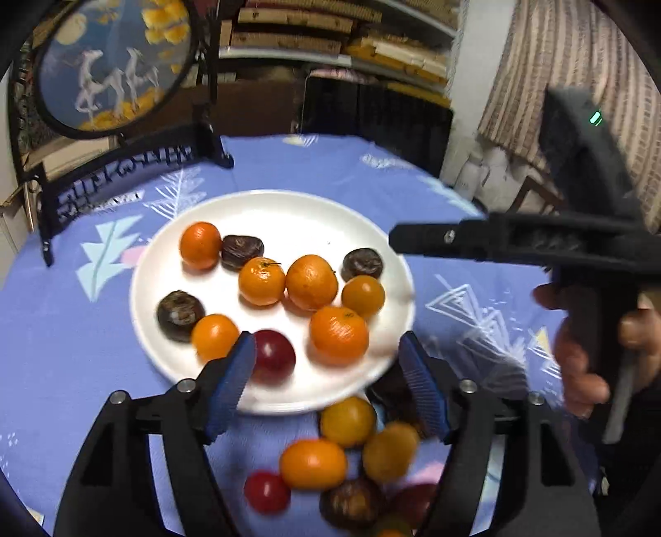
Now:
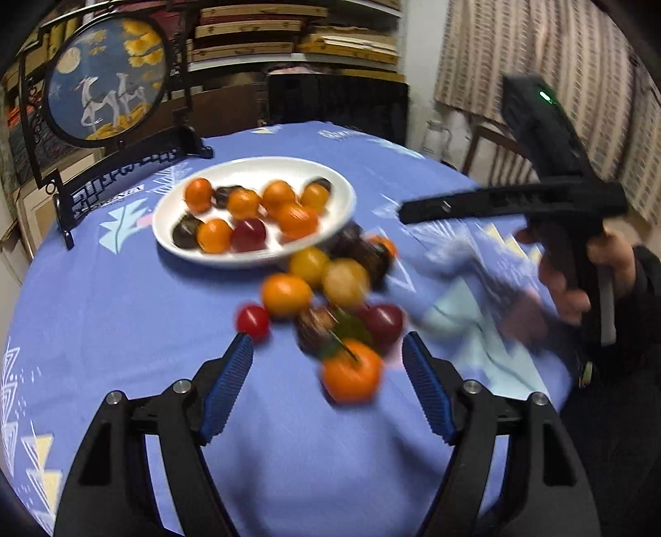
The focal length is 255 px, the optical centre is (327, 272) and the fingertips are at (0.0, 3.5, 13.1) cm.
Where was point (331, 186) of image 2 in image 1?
[382, 267]
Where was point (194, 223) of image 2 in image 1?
[189, 310]
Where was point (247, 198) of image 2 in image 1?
[267, 277]
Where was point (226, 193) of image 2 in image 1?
[238, 253]
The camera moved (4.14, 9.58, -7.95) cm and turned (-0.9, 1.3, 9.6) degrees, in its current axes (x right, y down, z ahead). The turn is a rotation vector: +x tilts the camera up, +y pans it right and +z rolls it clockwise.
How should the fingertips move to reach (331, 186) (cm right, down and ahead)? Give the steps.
Match in image 1: (382, 267)
Lens distortion: small
Corrected for the turn = (382, 267) rotated by (0.9, -1.3, -9.6) degrees = (374, 254)
Shift in y = 254 - 186 = 68 px
Pixels from centre = 254 - 272 = -18 px
Depth = (focal length × move down - pixels from centre × move ahead) / shift = (255 × 9.58 - (-18) × (-7.95)) / 68 = (2442.9 - 143.1) / 68 = 2299.8 / 68 = 33.8 cm
Right of the camera ≈ 0.6 cm
Down from the camera ≈ -11.9 cm
From the fingertips = (right, down, depth) - fingertips = (0.6, -11.9, 33.8) - (0.0, 3.5, 13.1) = (0.6, -15.4, 20.7) cm
If I closed now, would that point be between the fingertips? no
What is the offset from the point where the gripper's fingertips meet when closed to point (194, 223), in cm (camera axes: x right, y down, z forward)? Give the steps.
Match in image 1: (189, 310)
Lens distortion: too large to triangulate
Estimated depth ≈ 24.4 cm
Right of the camera ≈ -14.3 cm
Down from the camera ≈ -5.3 cm
From the fingertips = (right, down, depth) - fingertips = (-14.3, -5.3, 24.4) - (0.0, 3.5, 13.1) = (-14.3, -8.8, 11.3) cm
If I closed now, would that point be between the fingertips? no
